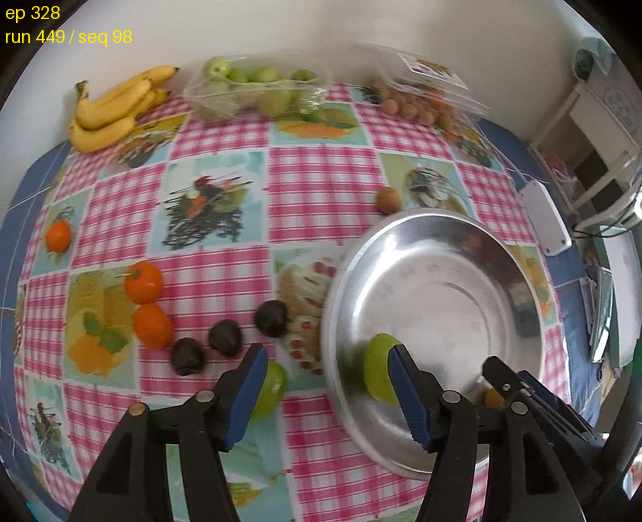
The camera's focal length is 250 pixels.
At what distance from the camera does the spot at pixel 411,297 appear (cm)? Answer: 21.0
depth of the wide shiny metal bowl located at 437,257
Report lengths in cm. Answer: 22.6
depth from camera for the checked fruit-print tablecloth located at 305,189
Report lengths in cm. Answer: 23.2
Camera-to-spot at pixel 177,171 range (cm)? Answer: 22.1
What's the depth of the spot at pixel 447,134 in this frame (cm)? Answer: 31.3
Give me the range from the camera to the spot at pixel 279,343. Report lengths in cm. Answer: 18.4
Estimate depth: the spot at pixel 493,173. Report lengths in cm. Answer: 29.5
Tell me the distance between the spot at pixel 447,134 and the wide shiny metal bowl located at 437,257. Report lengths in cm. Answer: 24.9
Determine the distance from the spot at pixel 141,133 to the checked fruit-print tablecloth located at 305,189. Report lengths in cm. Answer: 29.2
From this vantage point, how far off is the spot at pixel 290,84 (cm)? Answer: 21.9
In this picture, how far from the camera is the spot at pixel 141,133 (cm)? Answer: 24.3
